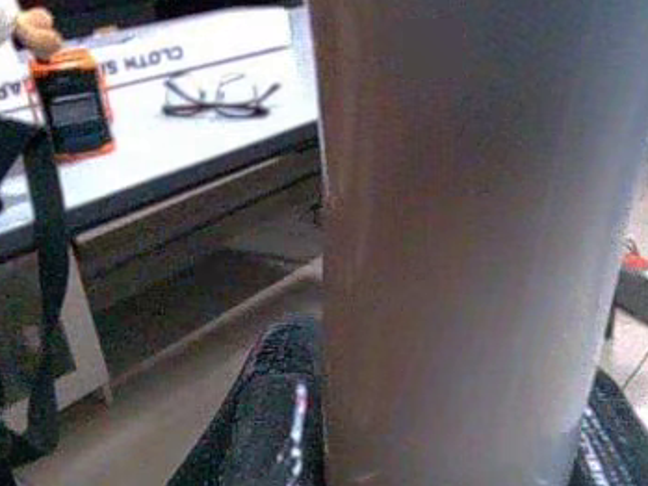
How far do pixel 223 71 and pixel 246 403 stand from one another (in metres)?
0.90

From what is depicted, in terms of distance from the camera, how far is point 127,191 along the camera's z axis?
599 mm

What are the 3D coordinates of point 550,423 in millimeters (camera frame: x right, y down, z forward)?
(17, 13, 54)

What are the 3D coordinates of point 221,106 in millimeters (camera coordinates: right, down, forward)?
(-104, -140, 795)

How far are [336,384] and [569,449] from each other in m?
0.02

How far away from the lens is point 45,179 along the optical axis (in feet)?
1.82

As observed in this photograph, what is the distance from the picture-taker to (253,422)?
0.07 meters

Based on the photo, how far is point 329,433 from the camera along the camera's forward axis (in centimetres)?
6.3

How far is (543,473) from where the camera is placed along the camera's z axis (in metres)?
0.06

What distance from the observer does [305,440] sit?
66mm

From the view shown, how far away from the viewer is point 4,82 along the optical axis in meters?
0.64

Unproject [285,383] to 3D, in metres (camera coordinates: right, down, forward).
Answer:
(-0.004, 0.014, 0.073)

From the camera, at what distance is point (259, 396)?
0.241 ft

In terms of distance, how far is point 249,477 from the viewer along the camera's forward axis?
0.06m
